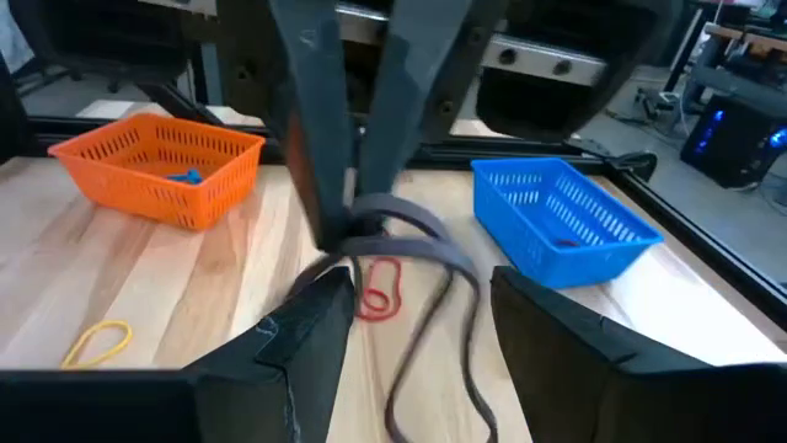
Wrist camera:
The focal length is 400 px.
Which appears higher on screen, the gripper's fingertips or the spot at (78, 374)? In the image, the gripper's fingertips appear higher than the spot at (78, 374).
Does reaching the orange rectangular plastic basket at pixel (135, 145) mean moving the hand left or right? Left, judging by the image.
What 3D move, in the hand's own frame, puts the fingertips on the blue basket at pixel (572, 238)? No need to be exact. Move the gripper 175 millimeters to the right, 108 millimeters down and 283 millimeters forward.
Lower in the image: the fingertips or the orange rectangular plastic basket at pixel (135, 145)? The fingertips are lower in the image.
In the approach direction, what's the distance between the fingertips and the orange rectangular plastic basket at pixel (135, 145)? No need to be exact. Still 328 millimeters.
